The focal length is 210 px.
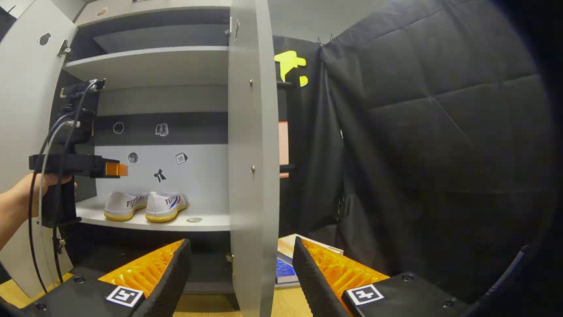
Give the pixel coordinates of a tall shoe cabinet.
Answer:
(162, 66)

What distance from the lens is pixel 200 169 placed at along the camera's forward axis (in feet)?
2.086

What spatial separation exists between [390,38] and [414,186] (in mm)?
706

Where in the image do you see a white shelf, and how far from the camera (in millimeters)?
(208, 221), 419 millimeters

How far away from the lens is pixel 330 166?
3.553 ft

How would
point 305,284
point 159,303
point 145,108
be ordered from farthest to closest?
point 145,108 → point 305,284 → point 159,303

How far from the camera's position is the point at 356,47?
885 millimetres

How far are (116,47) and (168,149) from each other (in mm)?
468

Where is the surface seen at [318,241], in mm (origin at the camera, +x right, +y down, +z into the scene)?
(227, 515, 1071)

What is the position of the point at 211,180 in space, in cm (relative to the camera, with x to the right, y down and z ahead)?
(-22.7, 8.3, 64.9)

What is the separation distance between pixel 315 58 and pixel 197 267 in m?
1.307

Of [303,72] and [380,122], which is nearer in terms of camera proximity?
[380,122]

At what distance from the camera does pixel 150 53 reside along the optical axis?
36.3 centimetres

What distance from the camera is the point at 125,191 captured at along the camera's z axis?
21.44 inches

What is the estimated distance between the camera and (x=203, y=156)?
63.9 cm

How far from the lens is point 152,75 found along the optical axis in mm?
480

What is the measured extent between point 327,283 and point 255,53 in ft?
0.696

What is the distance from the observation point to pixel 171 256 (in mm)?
107

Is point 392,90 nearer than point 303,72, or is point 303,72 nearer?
point 392,90
